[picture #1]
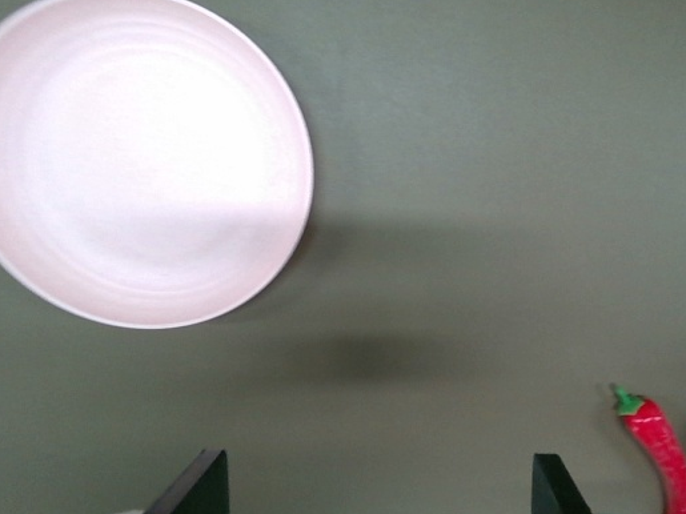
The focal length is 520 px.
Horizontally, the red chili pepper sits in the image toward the right.
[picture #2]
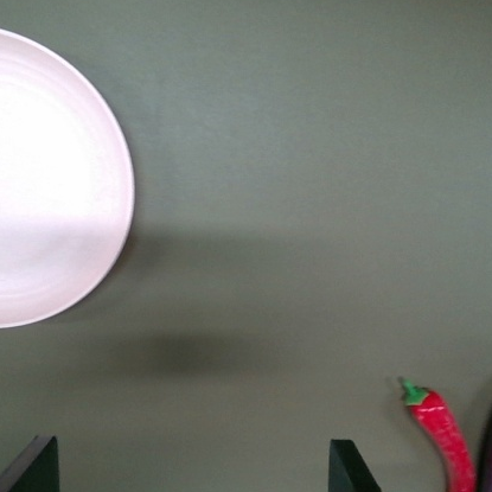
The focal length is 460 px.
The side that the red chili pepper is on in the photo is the right.
